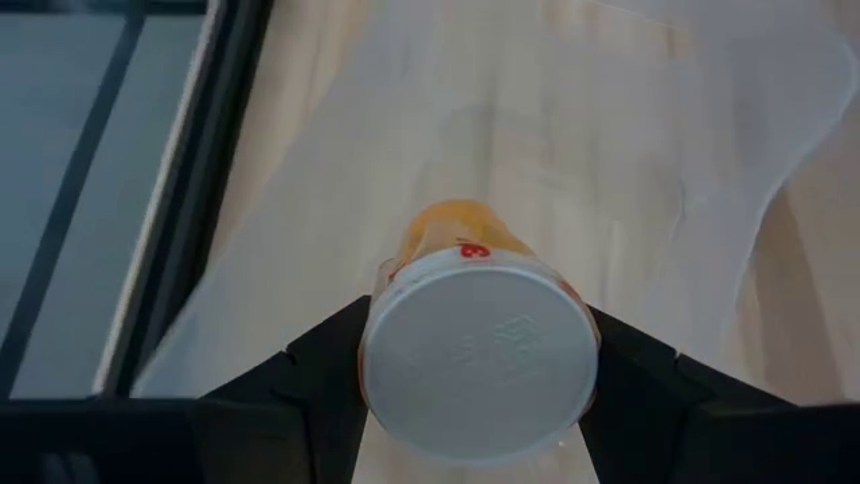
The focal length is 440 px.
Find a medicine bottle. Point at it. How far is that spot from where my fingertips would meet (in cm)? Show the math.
Where the fingertips would meet: pixel (474, 322), depth ≈ 11.0 cm
Medicine bottle: pixel (479, 351), depth ≈ 7.7 cm
Ahead = object depth - fingertip depth = 7.7 - 11.0 = -3.3 cm
Right of the fingertips ≈ -0.2 cm
Down from the fingertips ≈ 0.0 cm
Total distance = √(ahead² + right² + down²) = √((-3.3)² + (-0.2)² + 0.0²) = 3.3 cm
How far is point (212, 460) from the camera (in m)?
0.039
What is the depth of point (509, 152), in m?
0.185
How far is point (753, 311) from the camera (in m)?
0.165
